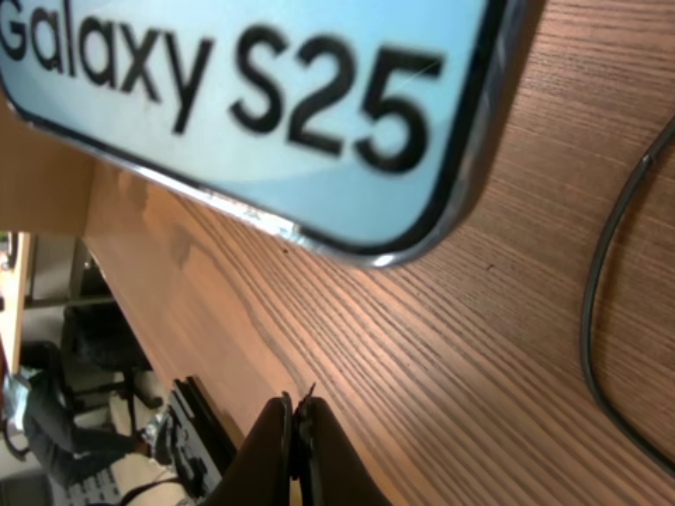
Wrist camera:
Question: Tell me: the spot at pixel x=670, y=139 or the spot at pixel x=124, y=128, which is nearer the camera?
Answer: The spot at pixel x=124, y=128, by the look of it.

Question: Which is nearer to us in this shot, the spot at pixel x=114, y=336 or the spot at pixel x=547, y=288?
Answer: The spot at pixel x=547, y=288, it seems.

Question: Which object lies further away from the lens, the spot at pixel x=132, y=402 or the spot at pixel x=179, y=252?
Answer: The spot at pixel x=132, y=402 is more distant.

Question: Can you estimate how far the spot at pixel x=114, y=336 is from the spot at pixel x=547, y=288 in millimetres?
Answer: The distance is about 2199 millimetres.

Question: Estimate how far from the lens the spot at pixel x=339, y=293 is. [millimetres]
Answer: Looks like 296 millimetres.

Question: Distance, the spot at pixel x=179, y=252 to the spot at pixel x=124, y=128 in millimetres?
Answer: I get 431 millimetres.

